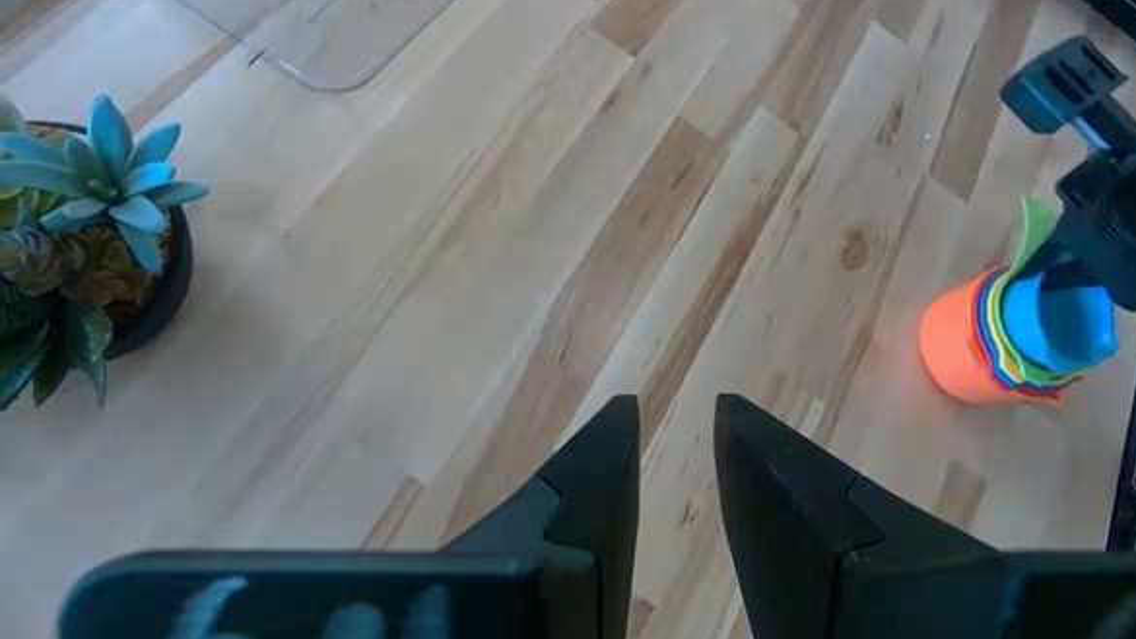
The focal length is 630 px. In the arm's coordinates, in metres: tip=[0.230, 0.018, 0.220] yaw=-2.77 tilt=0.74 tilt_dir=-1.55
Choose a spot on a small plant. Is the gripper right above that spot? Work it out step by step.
Small plant: pixel (92, 191)
Going straight down, the gripper lands at: (513, 499)
Gap right in the picture ≈ -0.169 m
Gap up in the picture ≈ 0.100 m
Picture right, in the arm's axes = (cos(yaw), sin(yaw)) = (cos(-2.77), sin(-2.77)) = (-0.932, -0.363)
Picture up, in the arm's axes = (-sin(yaw), cos(yaw)) = (0.363, -0.932)
Move = gap right × picture right + gap up × picture up = -0.169 × (-0.932, -0.363) + 0.100 × (0.363, -0.932) = (0.194, -0.032) m
New position = tip + move = (0.230, 0.018) + (0.194, -0.032) = (0.424, -0.014) m
Distance to move = √(0.194² + (-0.032)²) = 0.197 m
Lined up (within 0.02 m)? 0.197 ≥ 0.02, so no
